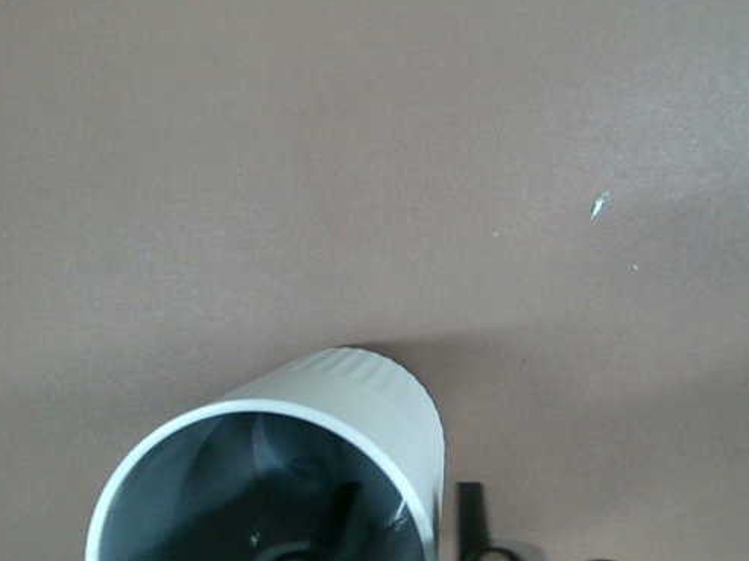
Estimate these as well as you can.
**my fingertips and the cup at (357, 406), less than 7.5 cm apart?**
Yes

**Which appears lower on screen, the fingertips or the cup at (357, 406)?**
The fingertips

